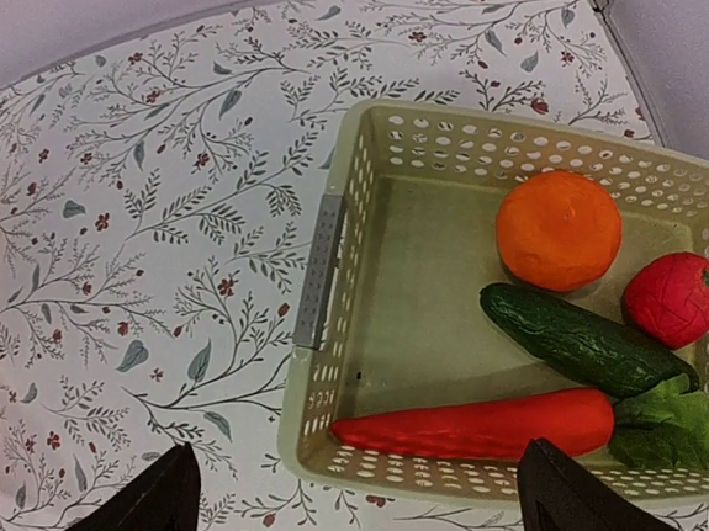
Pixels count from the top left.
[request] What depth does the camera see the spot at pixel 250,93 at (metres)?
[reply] 0.343 m
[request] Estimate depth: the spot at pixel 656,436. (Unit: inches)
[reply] 8.2 in
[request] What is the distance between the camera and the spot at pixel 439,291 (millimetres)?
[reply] 279 mm
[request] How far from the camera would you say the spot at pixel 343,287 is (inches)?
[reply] 9.6 in
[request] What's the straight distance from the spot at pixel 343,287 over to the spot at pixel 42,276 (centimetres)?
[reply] 29.6 cm
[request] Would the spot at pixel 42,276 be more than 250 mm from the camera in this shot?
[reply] Yes
